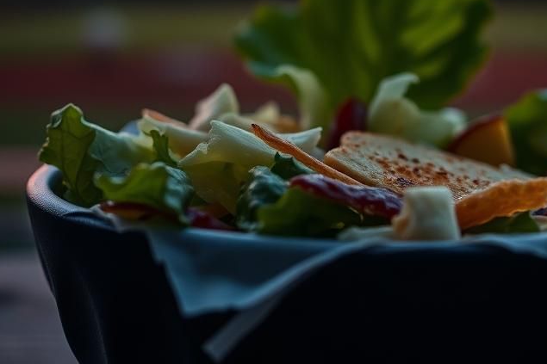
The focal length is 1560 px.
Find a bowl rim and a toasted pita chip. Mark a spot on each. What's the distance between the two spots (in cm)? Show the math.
Bowl rim: at (78, 213), depth: about 33.6 cm
Toasted pita chip: at (412, 165), depth: about 39.9 cm
Difference in the image plane: about 7.4 cm
Depth difference = 39.9 - 33.6 = 6.3 cm
Distance = sqrt(difference in the image plane^2 + depth difference^2) = sqrt(7.4^2 + 6.3^2) = 9.7 cm
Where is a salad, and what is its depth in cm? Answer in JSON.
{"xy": [367, 123], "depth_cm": 45.6}
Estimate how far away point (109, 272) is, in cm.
33.1
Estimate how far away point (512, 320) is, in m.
0.315
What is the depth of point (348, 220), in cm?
34.0
